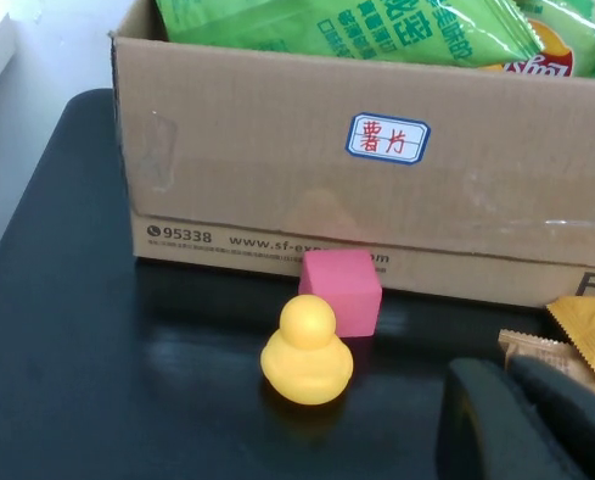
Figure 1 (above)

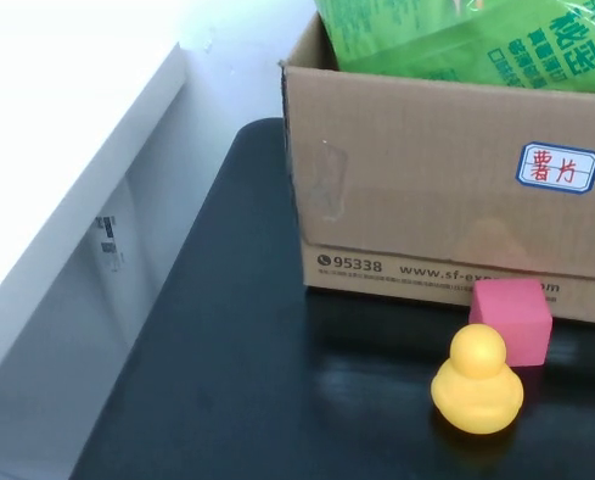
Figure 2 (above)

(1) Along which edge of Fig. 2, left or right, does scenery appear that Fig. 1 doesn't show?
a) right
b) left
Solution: b)
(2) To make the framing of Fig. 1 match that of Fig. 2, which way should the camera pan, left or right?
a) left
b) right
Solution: a)
